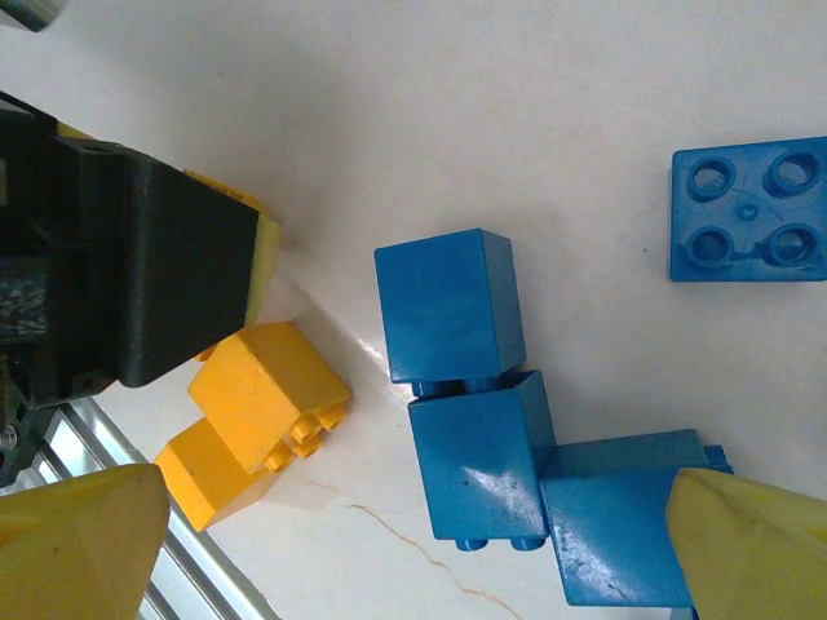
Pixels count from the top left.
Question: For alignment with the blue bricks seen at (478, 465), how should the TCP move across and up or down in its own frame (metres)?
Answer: right 0.016 m, down 0.024 m

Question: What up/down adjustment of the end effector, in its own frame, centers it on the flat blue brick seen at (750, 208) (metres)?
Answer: up 0.041 m

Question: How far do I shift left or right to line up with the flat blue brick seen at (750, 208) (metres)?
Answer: right 0.076 m

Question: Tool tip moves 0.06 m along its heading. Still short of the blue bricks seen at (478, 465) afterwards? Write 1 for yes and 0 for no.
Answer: 0

